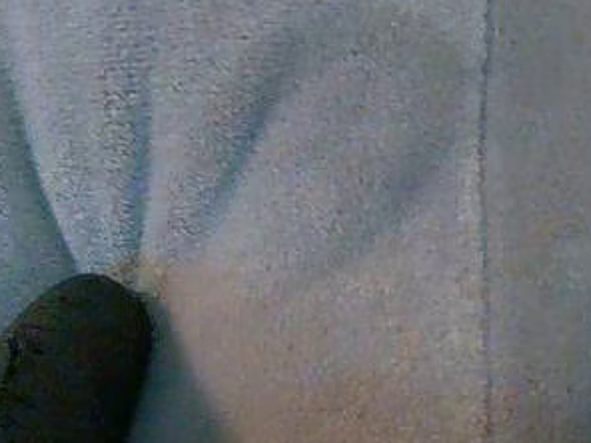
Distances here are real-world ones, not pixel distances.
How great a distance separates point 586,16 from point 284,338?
0.053 meters

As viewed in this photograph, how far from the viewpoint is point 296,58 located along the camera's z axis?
3.59 inches

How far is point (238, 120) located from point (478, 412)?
0.042m

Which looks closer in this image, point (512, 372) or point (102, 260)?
point (512, 372)

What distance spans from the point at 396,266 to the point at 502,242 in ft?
0.037

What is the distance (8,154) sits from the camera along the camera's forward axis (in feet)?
0.339

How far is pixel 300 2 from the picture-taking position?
91 millimetres

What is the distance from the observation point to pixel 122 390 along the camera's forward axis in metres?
0.091

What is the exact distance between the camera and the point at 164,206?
98 millimetres

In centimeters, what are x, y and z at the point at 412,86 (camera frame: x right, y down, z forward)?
(1.3, -1.4, 8.8)

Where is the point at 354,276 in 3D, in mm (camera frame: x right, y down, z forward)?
(6, 6, 86)

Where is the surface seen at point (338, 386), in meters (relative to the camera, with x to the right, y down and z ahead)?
(0.004, 0.017, 0.083)

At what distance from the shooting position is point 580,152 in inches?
3.61

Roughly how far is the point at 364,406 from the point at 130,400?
1.11 inches

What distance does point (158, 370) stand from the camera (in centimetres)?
9.4

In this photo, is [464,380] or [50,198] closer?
[464,380]

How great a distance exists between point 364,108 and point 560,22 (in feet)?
0.087

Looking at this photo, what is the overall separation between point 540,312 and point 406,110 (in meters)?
0.026

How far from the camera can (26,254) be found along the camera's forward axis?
10.2cm

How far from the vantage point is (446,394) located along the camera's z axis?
0.079 metres
